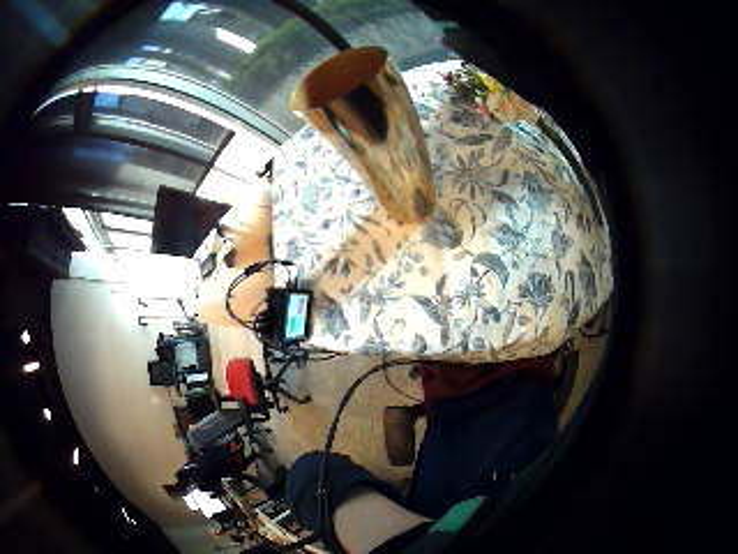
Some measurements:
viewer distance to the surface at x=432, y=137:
0.306 metres.
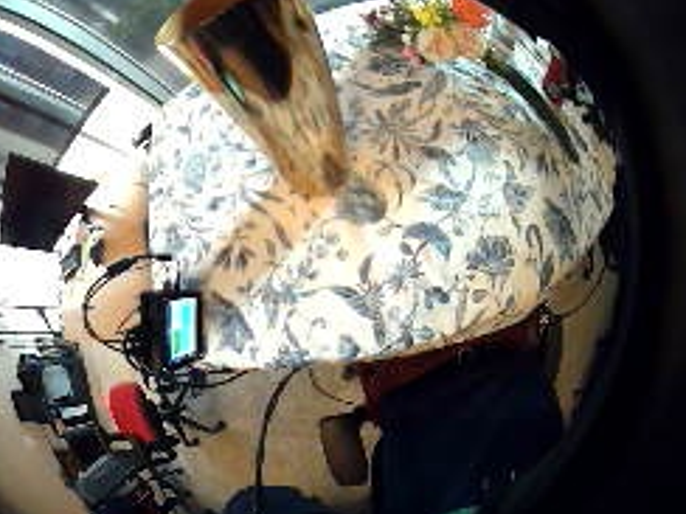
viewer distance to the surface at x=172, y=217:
0.401 metres.
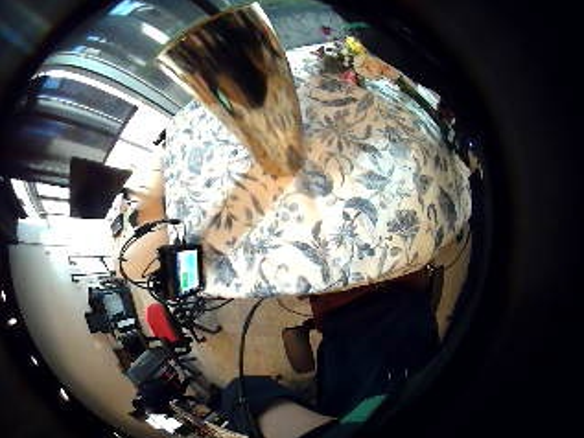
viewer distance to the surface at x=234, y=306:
1.220 metres.
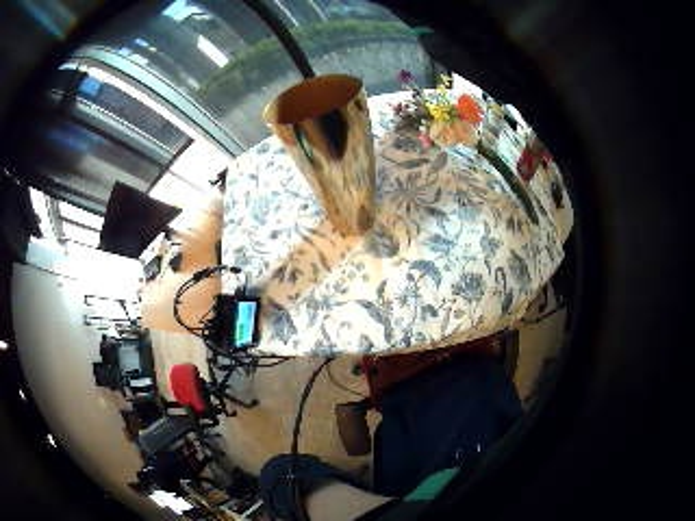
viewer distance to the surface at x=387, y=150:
0.404 metres.
